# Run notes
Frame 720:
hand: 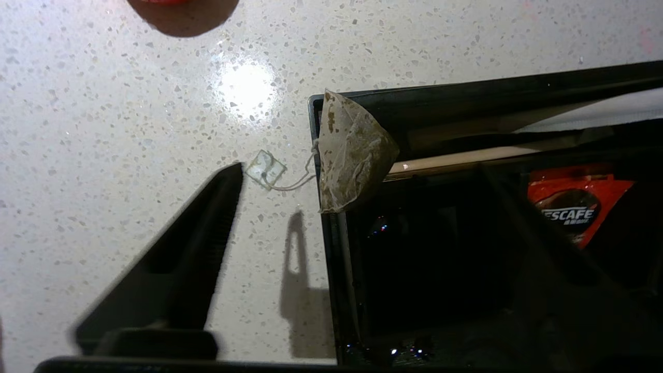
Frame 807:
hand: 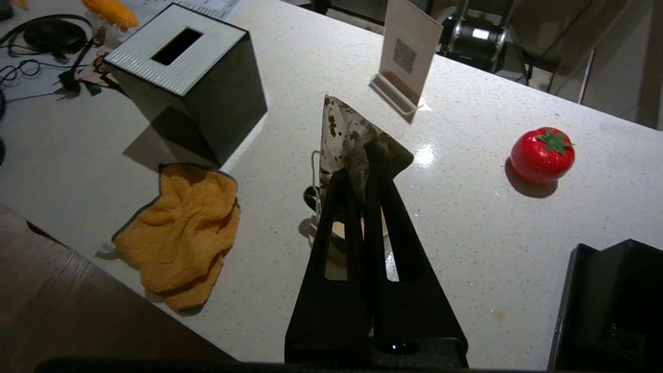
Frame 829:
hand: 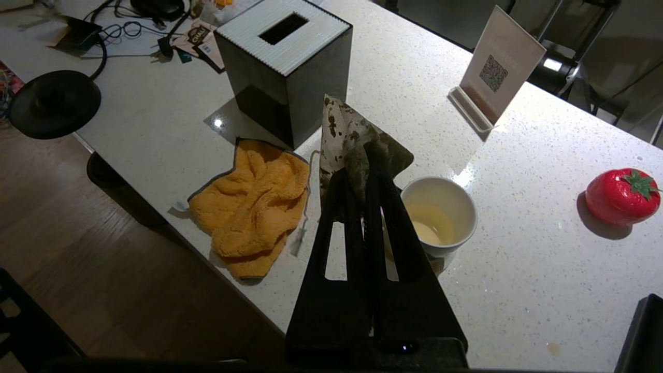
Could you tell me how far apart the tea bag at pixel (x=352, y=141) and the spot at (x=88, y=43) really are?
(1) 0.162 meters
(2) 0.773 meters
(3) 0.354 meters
(2) 0.773 meters

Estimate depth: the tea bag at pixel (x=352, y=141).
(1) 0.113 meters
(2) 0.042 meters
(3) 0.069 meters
(1) 0.113 meters

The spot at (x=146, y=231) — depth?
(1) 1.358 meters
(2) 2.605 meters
(1) 1.358 meters

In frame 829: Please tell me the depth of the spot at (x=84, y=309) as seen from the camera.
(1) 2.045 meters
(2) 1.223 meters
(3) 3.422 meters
(2) 1.223 meters

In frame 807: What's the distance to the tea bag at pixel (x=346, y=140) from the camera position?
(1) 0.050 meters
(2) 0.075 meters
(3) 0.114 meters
(3) 0.114 meters

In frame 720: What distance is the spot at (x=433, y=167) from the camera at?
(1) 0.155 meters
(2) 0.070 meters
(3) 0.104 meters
(1) 0.155 meters

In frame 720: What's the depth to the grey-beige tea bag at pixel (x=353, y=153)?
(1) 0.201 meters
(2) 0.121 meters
(2) 0.121 meters

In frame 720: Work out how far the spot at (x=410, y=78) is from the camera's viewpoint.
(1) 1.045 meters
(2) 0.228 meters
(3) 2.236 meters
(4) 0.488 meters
(2) 0.228 meters

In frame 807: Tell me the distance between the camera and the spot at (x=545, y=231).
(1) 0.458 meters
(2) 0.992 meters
(1) 0.458 meters

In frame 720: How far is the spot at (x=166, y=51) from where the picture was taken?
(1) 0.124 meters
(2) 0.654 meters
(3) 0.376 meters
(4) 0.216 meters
(4) 0.216 meters

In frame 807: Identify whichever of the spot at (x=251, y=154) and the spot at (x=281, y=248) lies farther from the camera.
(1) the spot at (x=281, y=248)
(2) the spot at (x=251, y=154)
(2) the spot at (x=251, y=154)

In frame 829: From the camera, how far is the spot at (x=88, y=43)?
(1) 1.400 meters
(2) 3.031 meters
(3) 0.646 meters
(3) 0.646 meters

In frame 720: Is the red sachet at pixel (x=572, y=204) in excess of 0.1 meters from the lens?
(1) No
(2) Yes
(2) Yes

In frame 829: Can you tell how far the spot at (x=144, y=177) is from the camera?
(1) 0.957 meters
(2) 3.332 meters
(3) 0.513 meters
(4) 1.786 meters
(3) 0.513 meters

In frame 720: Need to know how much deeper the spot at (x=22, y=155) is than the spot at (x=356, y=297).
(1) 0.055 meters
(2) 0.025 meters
(1) 0.055 meters

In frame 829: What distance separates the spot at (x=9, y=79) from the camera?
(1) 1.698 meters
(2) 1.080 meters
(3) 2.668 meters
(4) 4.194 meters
(1) 1.698 meters

